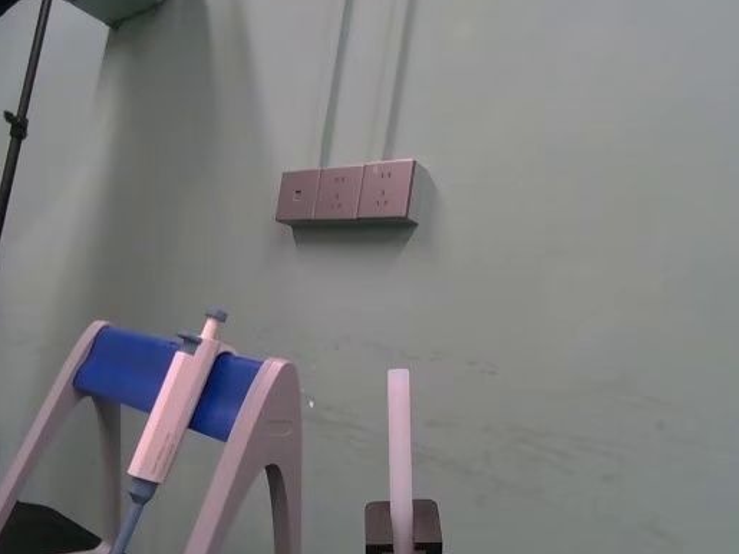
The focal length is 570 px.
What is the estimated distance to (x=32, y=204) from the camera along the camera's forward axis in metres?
1.628

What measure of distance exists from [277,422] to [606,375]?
407mm

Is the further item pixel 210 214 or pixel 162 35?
pixel 162 35

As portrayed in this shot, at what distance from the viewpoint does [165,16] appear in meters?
1.372

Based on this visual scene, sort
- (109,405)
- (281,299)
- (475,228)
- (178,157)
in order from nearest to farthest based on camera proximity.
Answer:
(109,405) → (475,228) → (281,299) → (178,157)

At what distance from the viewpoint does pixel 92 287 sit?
4.424 ft

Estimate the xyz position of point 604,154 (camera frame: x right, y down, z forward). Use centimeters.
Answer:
(28.8, -15.0, 70.1)

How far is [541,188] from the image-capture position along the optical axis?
73.9 centimetres

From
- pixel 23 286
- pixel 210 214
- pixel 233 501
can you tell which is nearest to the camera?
pixel 233 501

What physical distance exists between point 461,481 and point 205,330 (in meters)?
0.421

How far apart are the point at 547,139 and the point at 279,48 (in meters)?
0.593

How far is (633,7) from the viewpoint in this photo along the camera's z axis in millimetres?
716

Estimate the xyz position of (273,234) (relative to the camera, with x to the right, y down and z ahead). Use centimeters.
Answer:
(-17.1, -7.5, 101.5)

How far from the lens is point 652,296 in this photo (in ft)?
2.087

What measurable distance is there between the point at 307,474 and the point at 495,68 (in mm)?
663

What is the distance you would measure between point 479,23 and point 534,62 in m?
0.119

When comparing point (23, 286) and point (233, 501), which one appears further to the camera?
point (23, 286)

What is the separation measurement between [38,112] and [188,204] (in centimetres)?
89.2

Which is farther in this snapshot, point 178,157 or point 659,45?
point 178,157

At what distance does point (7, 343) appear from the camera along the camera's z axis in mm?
1571

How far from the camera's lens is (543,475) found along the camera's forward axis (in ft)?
2.173

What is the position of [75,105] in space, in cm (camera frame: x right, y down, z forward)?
(-81.0, -47.1, 157.4)

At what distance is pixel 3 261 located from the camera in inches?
66.25
